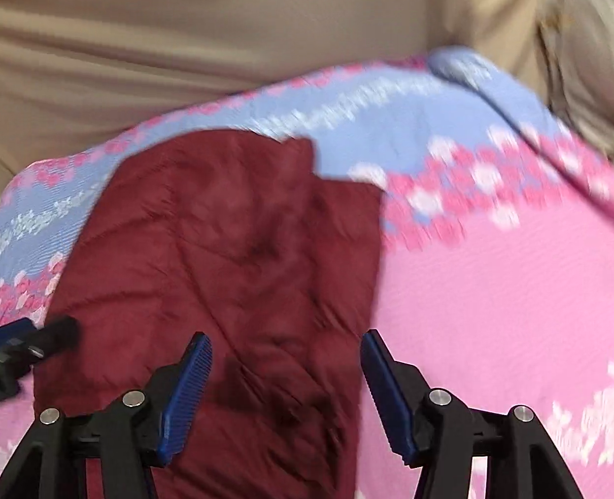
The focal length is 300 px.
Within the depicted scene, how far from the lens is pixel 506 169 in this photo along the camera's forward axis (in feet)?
0.989

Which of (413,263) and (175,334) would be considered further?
(413,263)

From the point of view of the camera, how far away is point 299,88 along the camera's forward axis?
46.3 cm

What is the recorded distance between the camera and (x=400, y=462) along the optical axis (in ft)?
0.492

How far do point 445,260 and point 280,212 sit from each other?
0.152 metres

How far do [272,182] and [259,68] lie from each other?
0.356 meters

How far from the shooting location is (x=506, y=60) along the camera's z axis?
1.132 feet

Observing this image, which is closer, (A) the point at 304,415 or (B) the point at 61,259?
(A) the point at 304,415

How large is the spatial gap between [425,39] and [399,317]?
0.512 metres

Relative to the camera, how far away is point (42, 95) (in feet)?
1.205

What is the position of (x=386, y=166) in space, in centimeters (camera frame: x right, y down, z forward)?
(9.3, -9.6, 34.0)

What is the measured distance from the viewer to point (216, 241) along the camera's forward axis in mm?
196

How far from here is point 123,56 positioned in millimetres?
368

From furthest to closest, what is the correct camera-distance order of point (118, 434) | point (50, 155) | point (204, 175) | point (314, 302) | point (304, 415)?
point (50, 155) → point (204, 175) → point (314, 302) → point (304, 415) → point (118, 434)

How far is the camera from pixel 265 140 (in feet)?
0.804

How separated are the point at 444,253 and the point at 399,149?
15.7cm

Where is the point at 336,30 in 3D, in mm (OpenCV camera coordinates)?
(57, -367, 418)

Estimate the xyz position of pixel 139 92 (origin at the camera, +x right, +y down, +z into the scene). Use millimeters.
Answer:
(-291, -286, 436)

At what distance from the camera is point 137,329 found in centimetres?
16.3

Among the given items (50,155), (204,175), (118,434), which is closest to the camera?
(118,434)

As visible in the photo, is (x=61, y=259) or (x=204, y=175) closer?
(x=204, y=175)

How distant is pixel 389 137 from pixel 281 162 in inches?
7.75

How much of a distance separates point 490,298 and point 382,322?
0.313 feet
